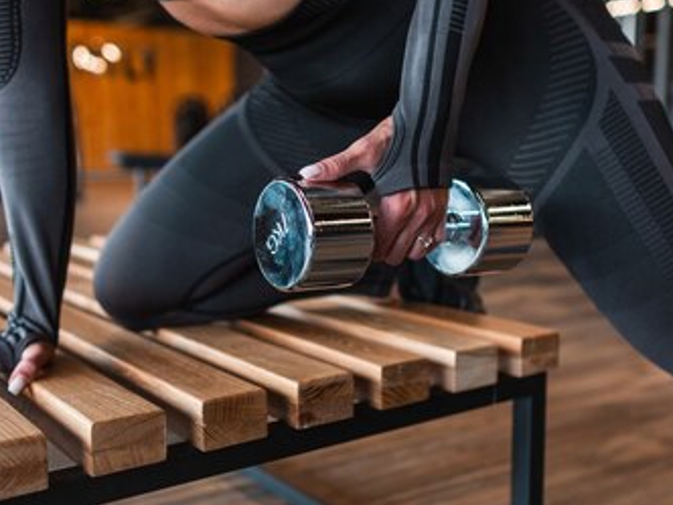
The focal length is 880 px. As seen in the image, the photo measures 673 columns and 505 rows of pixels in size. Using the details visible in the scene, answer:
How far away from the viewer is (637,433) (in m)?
1.96

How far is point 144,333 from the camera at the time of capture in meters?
1.18

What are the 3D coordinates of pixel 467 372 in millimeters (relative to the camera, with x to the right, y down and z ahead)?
(151, 138, 1008)

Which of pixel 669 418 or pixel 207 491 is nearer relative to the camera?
pixel 207 491

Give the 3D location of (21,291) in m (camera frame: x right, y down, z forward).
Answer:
(-0.38, 0.05, 1.05)

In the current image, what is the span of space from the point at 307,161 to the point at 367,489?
72 cm

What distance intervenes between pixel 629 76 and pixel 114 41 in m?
14.2

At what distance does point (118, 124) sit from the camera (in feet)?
48.6

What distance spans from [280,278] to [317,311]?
51cm

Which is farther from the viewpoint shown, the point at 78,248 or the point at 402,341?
the point at 78,248

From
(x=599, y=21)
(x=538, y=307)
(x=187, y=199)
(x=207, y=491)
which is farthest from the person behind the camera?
(x=538, y=307)

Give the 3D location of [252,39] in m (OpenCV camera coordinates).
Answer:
(-0.10, -0.25, 1.04)

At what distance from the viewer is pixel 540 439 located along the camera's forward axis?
3.66 feet

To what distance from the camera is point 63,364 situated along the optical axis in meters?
1.01

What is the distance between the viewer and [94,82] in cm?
1459

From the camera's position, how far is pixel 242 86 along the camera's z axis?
630 inches

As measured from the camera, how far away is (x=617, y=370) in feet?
8.08

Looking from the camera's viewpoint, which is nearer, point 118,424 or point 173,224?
point 118,424

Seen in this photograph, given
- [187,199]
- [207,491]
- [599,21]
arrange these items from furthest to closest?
[207,491] → [187,199] → [599,21]

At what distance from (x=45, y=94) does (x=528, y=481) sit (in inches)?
30.1

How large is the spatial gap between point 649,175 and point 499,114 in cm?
18

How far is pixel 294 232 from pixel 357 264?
0.20 feet

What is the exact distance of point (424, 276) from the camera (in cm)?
136
